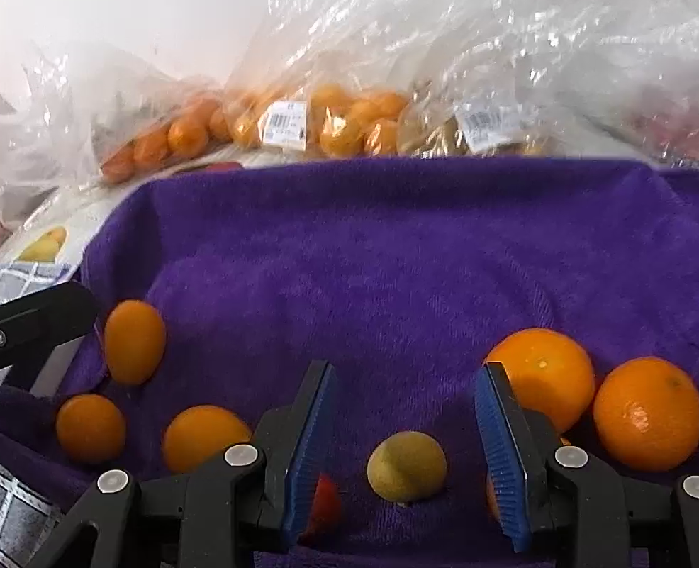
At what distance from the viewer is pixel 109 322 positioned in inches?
7.35

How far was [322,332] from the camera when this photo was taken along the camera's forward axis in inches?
7.76

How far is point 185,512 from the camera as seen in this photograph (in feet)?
0.211

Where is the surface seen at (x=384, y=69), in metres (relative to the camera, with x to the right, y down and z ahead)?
(0.023, -0.163, 0.304)

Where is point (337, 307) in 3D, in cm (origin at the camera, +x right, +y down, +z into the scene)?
(-0.6, 1.1, 20.8)

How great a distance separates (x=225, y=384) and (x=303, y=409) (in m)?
0.101

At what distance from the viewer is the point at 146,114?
338 mm

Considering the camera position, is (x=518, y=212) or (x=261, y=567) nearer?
(x=261, y=567)

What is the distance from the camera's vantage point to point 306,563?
98 mm

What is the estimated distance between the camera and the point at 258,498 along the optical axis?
74 mm

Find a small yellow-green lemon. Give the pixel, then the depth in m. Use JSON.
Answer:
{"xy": [407, 466], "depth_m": 0.126}

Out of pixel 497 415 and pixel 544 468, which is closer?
pixel 544 468

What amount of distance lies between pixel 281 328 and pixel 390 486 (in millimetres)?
99

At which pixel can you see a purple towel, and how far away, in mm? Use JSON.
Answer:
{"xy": [398, 262], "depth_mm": 222}

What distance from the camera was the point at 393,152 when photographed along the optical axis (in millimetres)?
299

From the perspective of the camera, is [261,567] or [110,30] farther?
[110,30]

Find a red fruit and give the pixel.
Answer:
(324,503)

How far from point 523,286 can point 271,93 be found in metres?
0.266

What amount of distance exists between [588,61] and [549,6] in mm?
45

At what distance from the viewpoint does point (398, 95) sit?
31.4 cm
